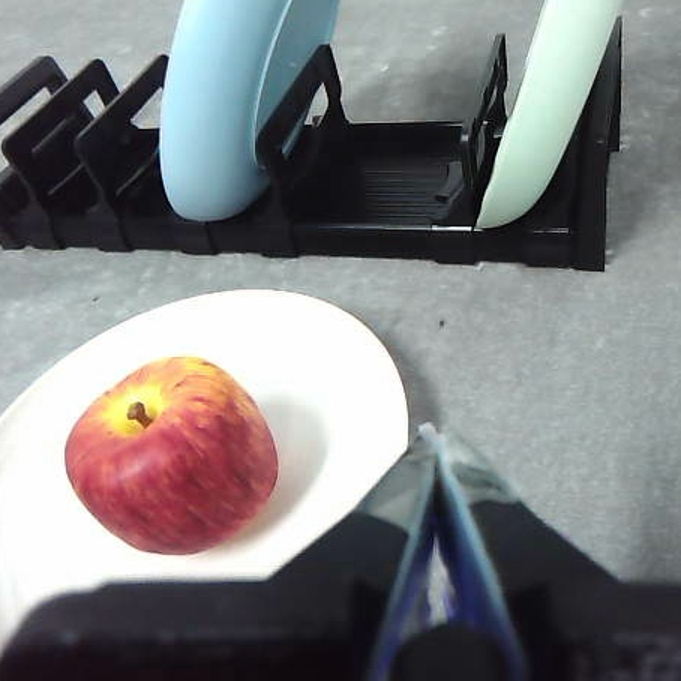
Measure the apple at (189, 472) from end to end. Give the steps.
True span ≈ 7.2 cm
Edge pixels: (108, 392), (242, 525)
Span in the image = √((242 - 108)² + (525 - 392)²) = 189 px
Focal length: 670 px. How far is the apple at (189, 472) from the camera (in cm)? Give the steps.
Distance from the camera = focal length × true span / span in the image = 670 × 7.2 / 189 = 25.5 cm
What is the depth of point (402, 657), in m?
0.075
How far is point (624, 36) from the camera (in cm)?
50.5
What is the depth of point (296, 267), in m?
0.396
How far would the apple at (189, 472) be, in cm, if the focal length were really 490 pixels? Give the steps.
Distance from the camera = focal length × true span / span in the image = 490 × 7.2 / 189 = 18.7 cm
